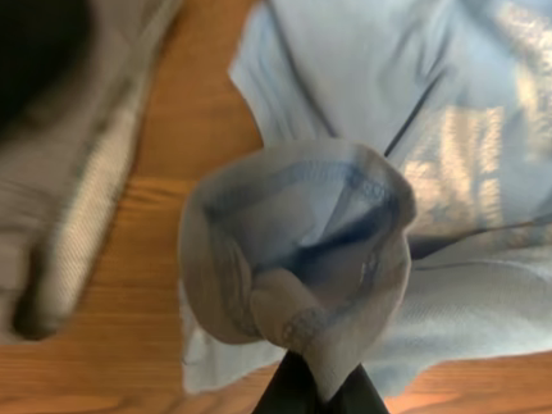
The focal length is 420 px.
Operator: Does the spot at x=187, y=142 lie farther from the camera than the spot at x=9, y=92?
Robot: Yes
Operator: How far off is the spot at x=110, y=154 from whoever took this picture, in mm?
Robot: Approx. 268 millimeters
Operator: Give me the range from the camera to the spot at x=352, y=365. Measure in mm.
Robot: Approx. 75 millimeters
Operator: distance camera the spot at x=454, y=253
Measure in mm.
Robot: Approx. 276 millimeters
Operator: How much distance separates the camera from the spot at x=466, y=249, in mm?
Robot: Approx. 275 millimeters
